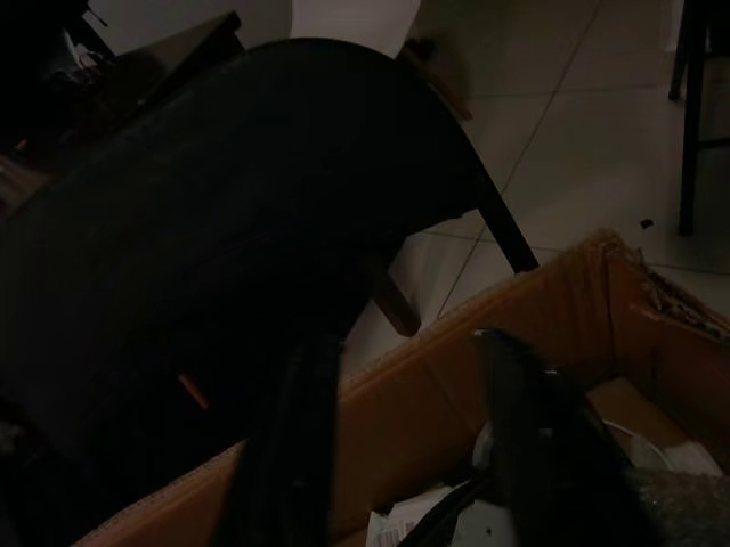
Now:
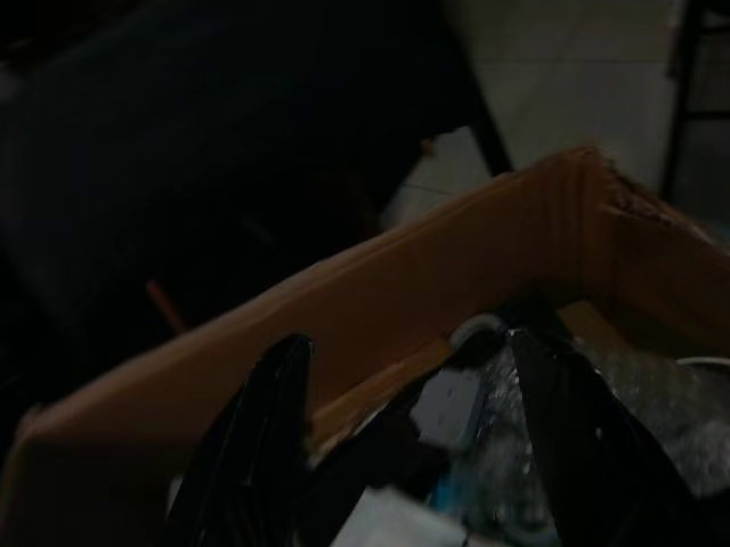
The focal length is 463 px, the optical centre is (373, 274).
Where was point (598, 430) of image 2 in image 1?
on the gripper
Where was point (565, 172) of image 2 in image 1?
[586, 264]
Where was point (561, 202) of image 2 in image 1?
[585, 292]
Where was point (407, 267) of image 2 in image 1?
[427, 378]
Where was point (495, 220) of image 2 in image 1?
[516, 320]
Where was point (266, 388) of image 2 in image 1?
on the gripper
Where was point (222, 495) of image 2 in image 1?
on the gripper
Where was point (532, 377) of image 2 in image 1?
on the gripper
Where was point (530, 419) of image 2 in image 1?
on the gripper
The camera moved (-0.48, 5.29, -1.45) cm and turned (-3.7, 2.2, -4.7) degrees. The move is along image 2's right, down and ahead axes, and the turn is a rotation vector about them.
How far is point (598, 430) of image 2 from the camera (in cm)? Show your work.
Same point in image 1: it moves with the camera, so can't triangulate
Depth by eye ~ 7.6 cm
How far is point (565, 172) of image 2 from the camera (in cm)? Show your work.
Same point in image 1: (586, 264)
Lens distortion: small
Corrected for the turn = (586, 264) rotated by (3.7, -2.2, 4.7) degrees = (567, 251)
Disparity in y = 251 - 172 = 79 px
Pixels from centre = 251 - 274 = -23 px
Depth = (focal length * move down - pixels from centre * move ahead) / disparity = (463 * 5.29 - (-23) * (-1.45)) / 79 = (2449.27 - 33.35) / 79 = 2415.92 / 79 = 30.6 cm
